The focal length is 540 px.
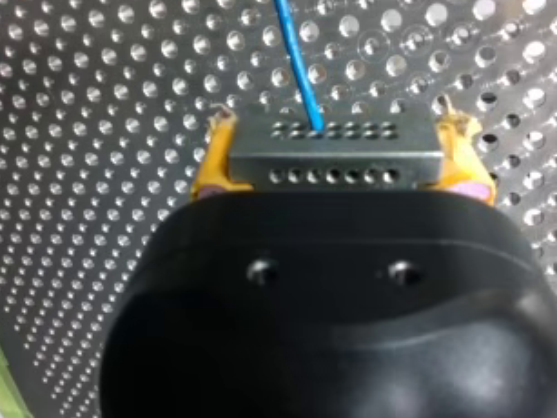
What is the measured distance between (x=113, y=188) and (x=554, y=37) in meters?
0.269

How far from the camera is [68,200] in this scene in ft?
1.258

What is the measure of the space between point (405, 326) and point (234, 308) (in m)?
0.023

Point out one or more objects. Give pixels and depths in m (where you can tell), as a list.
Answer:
- grey metal connector [331, 142]: 0.121 m
- blue cable [298, 64]

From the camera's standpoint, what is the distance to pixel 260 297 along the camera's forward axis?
76mm

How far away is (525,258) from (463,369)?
0.025 m

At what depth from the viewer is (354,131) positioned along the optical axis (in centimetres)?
12.5

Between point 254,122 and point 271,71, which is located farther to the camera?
point 271,71

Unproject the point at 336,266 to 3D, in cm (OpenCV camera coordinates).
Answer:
(0.9, 0.8, 7.9)

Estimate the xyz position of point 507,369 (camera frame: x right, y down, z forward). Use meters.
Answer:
(0.030, 0.021, 0.070)

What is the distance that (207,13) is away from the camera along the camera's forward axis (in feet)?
0.909

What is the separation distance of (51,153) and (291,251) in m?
0.323

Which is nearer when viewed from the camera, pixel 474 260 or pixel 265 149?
pixel 474 260

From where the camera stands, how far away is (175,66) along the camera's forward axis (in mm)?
300

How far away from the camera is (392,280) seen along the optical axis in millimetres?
76

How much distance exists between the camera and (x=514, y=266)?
8.0cm

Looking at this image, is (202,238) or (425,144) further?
(425,144)

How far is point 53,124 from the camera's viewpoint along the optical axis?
355 mm
